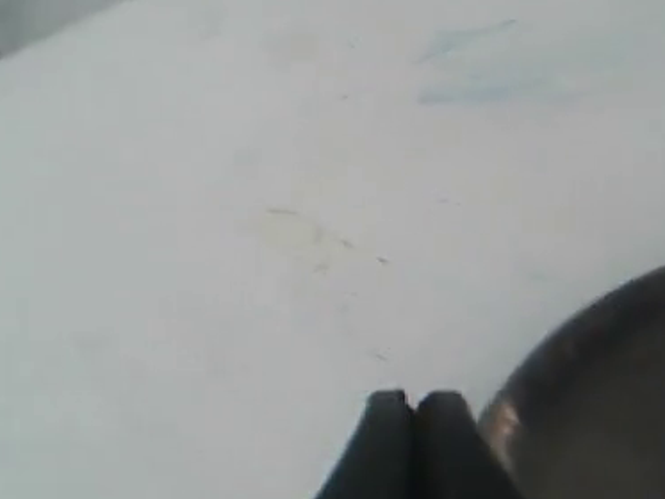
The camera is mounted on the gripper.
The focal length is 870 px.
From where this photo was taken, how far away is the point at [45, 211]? 16.8 in
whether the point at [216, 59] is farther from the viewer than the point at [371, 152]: yes
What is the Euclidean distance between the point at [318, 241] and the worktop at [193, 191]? 2.8 in
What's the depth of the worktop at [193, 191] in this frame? 16.3 in
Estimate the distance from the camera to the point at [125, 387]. 14.0 in
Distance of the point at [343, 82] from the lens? 17.3 in
